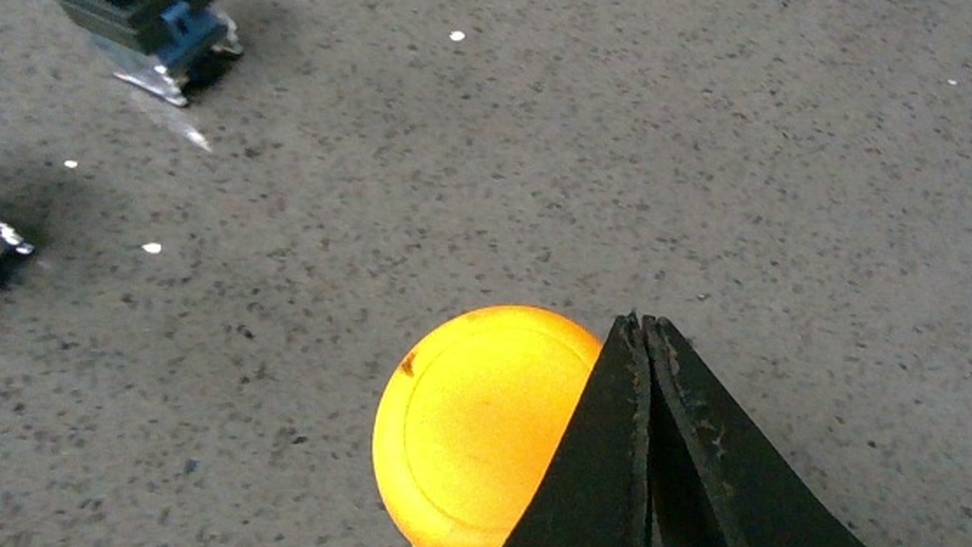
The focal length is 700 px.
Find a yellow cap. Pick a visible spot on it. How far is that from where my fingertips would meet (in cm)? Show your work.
Where the fingertips would meet: at (614, 339), depth ≈ 10.0 cm
Yellow cap: at (479, 402), depth ≈ 9.8 cm
Forward = object depth - fingertip depth = 9.8 - 10.0 = -0.2 cm
Right of the fingertips ≈ -1.9 cm
Down from the fingertips ≈ 0.9 cm
Distance = √(forward² + right² + down²) = √((-0.2)² + (-1.9)² + 0.9²) = 2.1 cm
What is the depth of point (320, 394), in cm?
17.7
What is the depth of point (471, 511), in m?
0.091
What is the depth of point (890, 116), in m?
0.232
